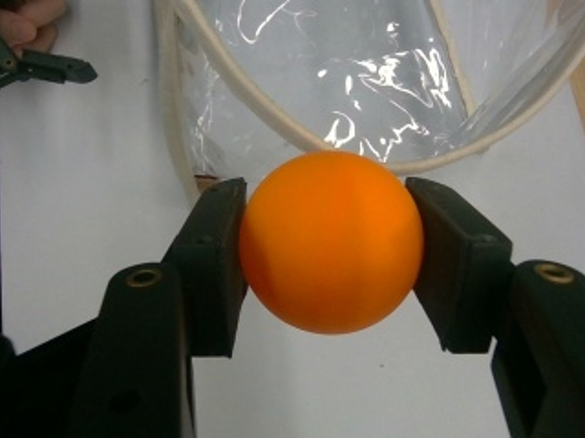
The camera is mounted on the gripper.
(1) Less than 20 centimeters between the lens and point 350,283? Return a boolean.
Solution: True
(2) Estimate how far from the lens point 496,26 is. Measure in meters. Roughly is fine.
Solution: Approximately 0.34 meters.
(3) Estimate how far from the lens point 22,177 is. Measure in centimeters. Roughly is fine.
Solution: Close to 33 centimeters.
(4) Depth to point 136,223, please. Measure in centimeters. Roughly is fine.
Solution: That's 33 centimeters.
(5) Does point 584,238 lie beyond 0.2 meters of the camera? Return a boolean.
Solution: True
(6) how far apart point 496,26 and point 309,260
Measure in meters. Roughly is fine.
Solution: 0.36 meters or so.
